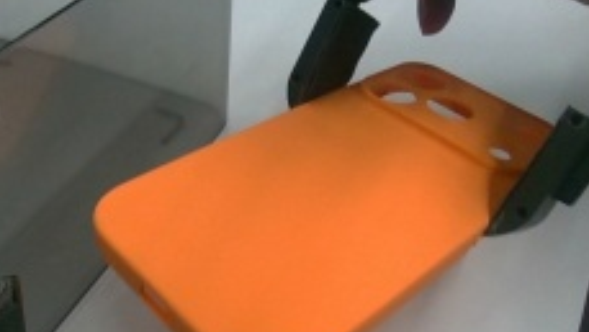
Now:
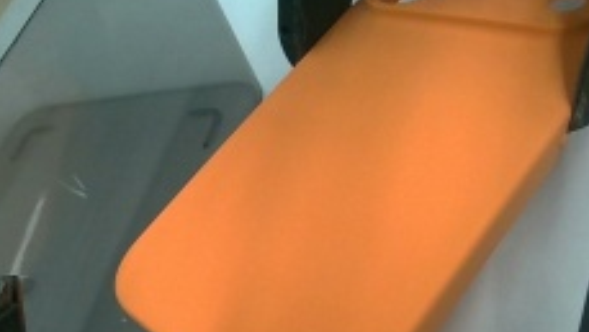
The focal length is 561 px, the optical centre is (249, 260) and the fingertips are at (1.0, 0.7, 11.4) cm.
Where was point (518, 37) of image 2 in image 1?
[464, 160]
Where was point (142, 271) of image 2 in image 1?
[129, 206]
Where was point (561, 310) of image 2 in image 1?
out of view
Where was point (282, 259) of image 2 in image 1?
[257, 241]
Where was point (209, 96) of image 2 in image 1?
[177, 103]
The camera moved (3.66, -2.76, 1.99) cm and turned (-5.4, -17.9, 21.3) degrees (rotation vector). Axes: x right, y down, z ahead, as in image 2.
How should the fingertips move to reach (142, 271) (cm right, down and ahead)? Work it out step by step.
In image 1: (129, 206)
Lens distortion: small
With the camera's turn undone = (129, 206) rotated by (5.4, 17.9, -21.3) degrees = (281, 169)
Shift in x = 281 - 142 = 139 px
Pixels from centre = 281 - 249 = 32 px
Depth = (focal length × move right - pixels from centre × move ahead) / shift = (561 × 3.66 - 32 × 1.99) / 139 = (2053.26 - 63.68) / 139 = 1989.58 / 139 = 14.3 cm
Right of the camera = (x - centre x) × depth / focal length = (142 - 249) × 14.3 / 561 = -2.7 cm
Down from the camera = (y - centre y) × depth / focal length = (271 - 260) × 14.3 / 561 = 0.3 cm
From the fingertips = (right, down, depth) - fingertips = (-2.7, 0.3, 14.3) - (1.0, 0.7, 11.4) = (-3.7, -0.4, 2.9) cm
Between the fingers? no
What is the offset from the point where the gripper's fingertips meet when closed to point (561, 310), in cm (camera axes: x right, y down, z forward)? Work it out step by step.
In image 1: out of view, so can't triangulate
Estimated depth ≈ 14.8 cm
Right of the camera = (x - centre x) × depth / focal length = (561 - 249) × 14.8 / 561 = 8.2 cm
Down from the camera = (y - centre y) × depth / focal length = (310 - 260) × 14.8 / 561 = 1.3 cm
From the fingertips = (right, down, depth) - fingertips = (8.2, 1.3, 14.8) - (1.0, 0.7, 11.4) = (7.2, 0.6, 3.4) cm
Between the fingers? no
